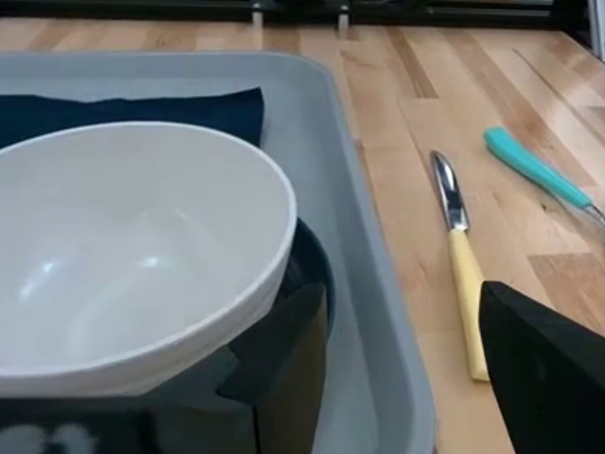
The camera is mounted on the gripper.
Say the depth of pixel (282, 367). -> 7 centimetres
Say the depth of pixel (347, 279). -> 29 centimetres
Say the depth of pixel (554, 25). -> 64 centimetres
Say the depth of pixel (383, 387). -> 23 centimetres
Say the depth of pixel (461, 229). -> 32 centimetres
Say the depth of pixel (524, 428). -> 8 centimetres
